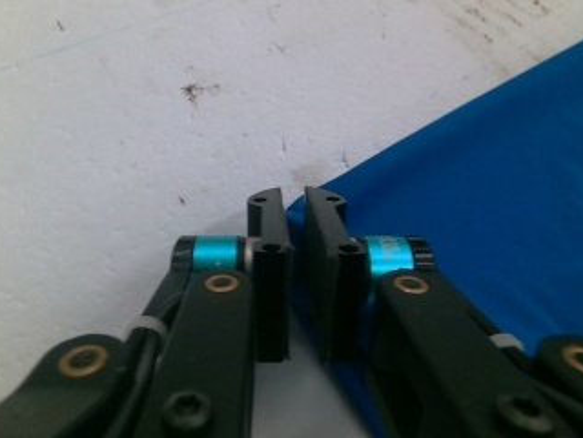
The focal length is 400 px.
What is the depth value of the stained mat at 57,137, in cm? 12 centimeters, roughly.
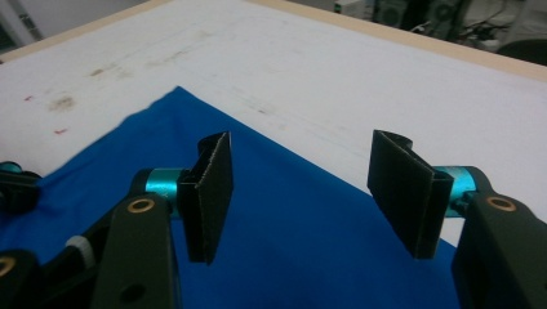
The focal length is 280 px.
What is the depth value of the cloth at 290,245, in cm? 18 centimeters, roughly.
